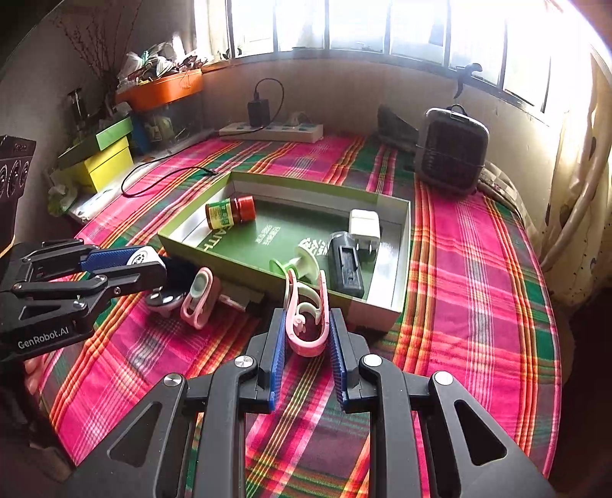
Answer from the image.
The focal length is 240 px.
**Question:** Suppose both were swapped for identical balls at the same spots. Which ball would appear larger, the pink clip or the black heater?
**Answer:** the pink clip

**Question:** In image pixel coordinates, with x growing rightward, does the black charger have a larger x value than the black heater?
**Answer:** no

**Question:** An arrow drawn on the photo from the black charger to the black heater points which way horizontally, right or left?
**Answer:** right

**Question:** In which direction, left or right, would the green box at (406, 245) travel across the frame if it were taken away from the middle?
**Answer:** right

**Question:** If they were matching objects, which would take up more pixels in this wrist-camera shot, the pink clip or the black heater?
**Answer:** the pink clip

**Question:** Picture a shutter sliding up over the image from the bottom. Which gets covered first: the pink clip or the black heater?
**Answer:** the pink clip

